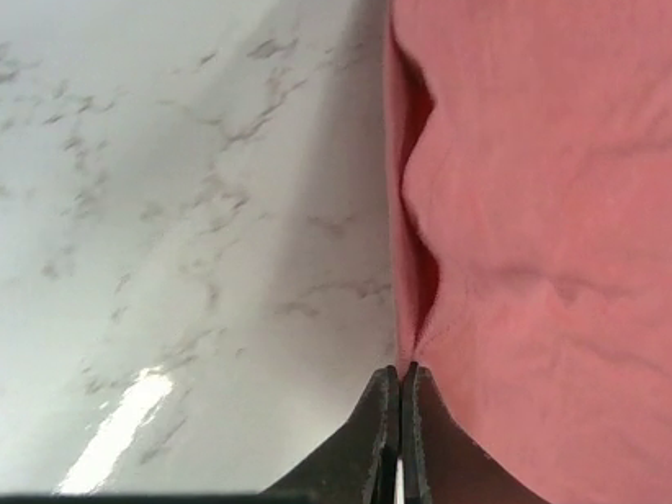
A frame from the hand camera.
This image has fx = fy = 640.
the point at 386,408 or the point at 613,4 farther away - the point at 613,4
the point at 509,28 depth (from camera) - 28.3 centimetres
lens-to-point at 344,465 distance - 8.7 centimetres
distance between the point at 613,4 and the point at 344,465 - 30.7 centimetres
closest to lens, the point at 558,241 or the point at 138,151 - the point at 138,151
the point at 609,437 camera depth - 29.8 centimetres
